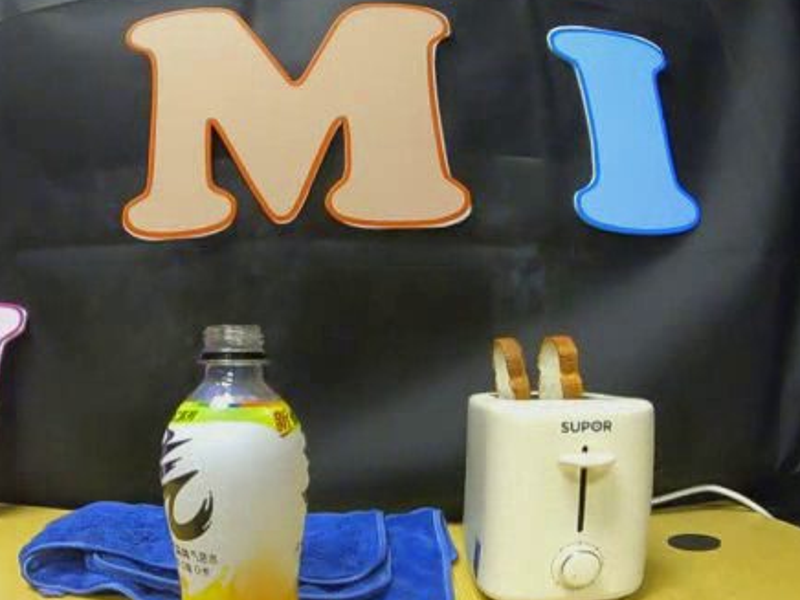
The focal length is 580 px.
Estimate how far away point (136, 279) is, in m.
0.616
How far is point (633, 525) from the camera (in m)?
0.354
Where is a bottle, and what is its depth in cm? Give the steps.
Pixel: (232, 439)
Opposite edges: (170, 526), (304, 525)
Span in the image = sqrt((304 - 170)^2 + (526 - 525)^2) = 134 px
Actual span ≈ 5.7 cm
Distance from the camera = focal length * actual span / span in the image = 580 * 5.7 / 134 = 24.7 cm
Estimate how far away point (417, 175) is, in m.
0.577
